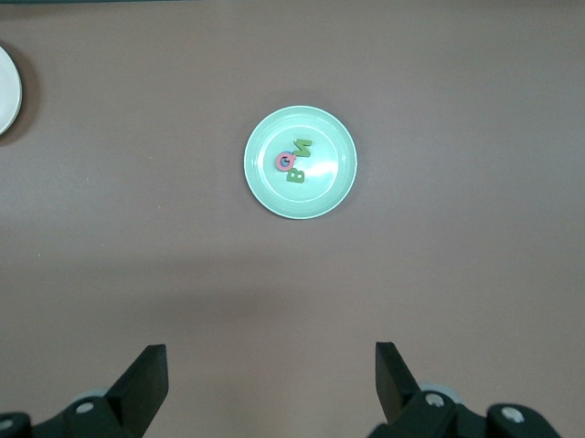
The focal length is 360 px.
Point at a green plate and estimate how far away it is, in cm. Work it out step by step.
Location: (329, 192)
Opposite edges: (243, 162), (356, 162)
Size in the image = 356 - 243 = 113 px
True size: about 19.9 cm
Distance from the camera = focal length * true size / size in the image = 360 * 19.9 / 113 = 63.4 cm
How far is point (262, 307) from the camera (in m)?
0.656
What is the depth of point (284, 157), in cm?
63.6
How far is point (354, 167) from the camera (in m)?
0.624
